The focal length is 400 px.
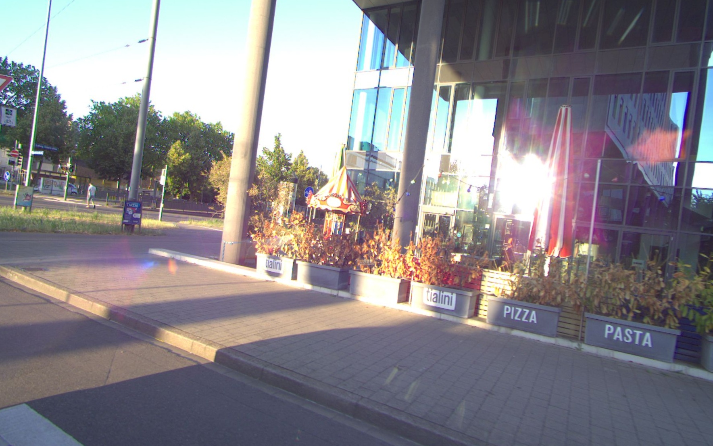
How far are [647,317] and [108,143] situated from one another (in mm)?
63359

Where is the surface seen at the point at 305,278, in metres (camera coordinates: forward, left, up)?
(7.79, 1.01, -1.05)

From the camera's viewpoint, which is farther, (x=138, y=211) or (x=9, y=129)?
(x=9, y=129)

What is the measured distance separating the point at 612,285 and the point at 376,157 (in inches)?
493

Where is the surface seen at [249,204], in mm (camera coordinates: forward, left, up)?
(10120, 2729, 439)

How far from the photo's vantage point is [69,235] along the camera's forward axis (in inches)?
507

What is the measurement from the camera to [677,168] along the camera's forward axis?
11903mm

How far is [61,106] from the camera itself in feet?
159

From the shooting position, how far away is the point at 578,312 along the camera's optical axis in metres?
5.76

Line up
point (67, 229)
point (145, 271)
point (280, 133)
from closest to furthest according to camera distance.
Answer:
point (145, 271), point (67, 229), point (280, 133)

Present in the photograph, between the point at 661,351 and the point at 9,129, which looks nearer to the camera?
the point at 661,351

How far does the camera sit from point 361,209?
1000 centimetres

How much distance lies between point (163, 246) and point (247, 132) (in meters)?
5.26

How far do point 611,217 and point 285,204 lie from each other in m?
10.3

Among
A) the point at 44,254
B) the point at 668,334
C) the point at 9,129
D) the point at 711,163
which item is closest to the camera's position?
the point at 668,334

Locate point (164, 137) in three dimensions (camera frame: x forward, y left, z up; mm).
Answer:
(69270, 33297, 14331)

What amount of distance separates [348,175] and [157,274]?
5.14 meters

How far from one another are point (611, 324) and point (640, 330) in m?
0.32

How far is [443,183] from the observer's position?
2333 cm

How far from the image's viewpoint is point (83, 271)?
710 centimetres

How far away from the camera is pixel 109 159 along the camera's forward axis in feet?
182

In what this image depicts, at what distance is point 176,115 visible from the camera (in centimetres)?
6898

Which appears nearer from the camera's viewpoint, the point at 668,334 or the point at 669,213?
the point at 668,334
